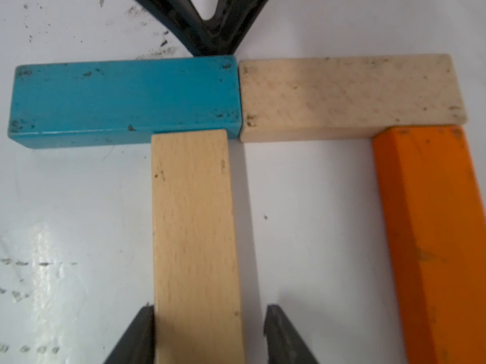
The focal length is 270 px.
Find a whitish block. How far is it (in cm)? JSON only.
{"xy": [348, 97], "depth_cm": 10.7}
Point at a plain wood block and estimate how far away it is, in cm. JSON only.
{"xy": [196, 265], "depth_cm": 9.2}
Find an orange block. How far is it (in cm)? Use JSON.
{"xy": [448, 265], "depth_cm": 9.3}
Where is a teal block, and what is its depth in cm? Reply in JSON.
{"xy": [124, 101], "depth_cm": 10.4}
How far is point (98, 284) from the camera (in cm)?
10.2
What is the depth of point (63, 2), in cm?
13.1
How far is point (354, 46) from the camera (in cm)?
12.9
